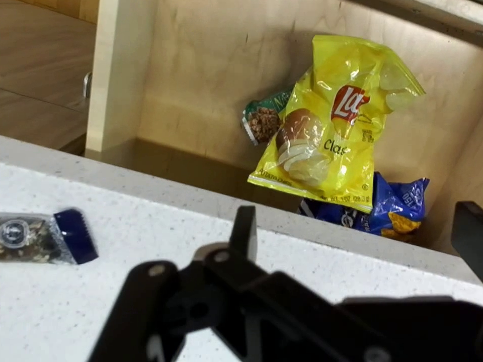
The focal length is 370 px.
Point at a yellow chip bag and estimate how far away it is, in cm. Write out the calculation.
Position in the image: (335, 130)
Edges: (307, 198), (378, 43)
Apparent size = sqrt((378 - 307)**2 + (198 - 43)**2) = 170 px
True size ~ 15.3 cm
Depth = focal length * true size / apparent size = 370 * 15.3 / 170 = 33.3 cm
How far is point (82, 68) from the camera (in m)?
0.570
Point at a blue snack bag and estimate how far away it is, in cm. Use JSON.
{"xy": [398, 201], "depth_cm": 38.5}
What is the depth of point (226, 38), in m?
0.361
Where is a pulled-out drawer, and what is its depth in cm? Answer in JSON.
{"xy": [202, 60], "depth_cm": 36.9}
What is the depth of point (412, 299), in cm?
9.9
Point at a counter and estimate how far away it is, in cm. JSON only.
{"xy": [127, 211], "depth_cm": 25.9}
